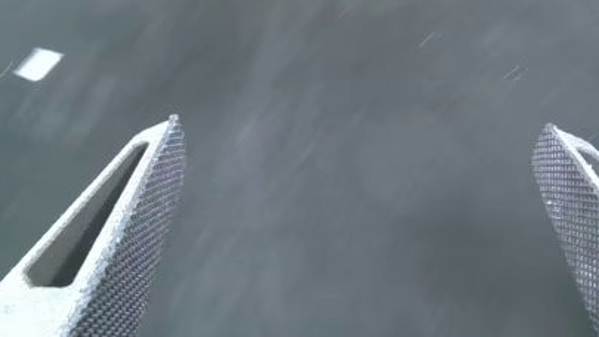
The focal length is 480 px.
**Question:** The spot at column 358, row 259 is how far from the camera? I need it in cm.
**Answer:** 28.8

**Question:** From where this photo was taken, how far away is the spot at column 565, row 206? I need it in cm.
**Answer:** 11.6

**Question:** Could you check which is nearer to the camera, the spot at column 476, row 315 or the spot at column 144, row 195?
**Answer:** spot at column 144, row 195

**Question:** Find the distance between the spot at column 395, row 328 and the camera. I need it in cm.
**Answer:** 27.4

